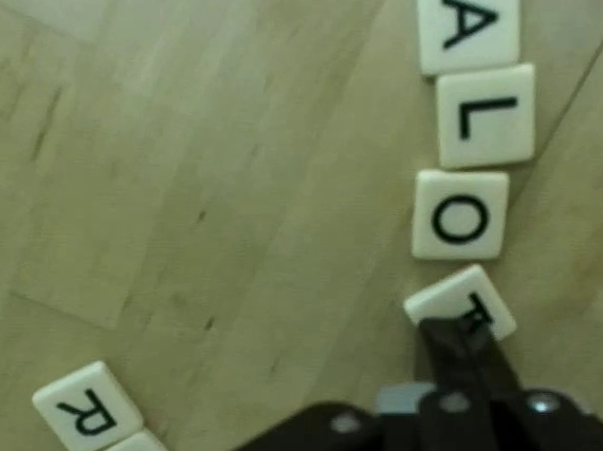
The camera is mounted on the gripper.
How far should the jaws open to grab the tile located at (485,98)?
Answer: 19 mm
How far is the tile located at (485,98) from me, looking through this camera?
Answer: 152 mm
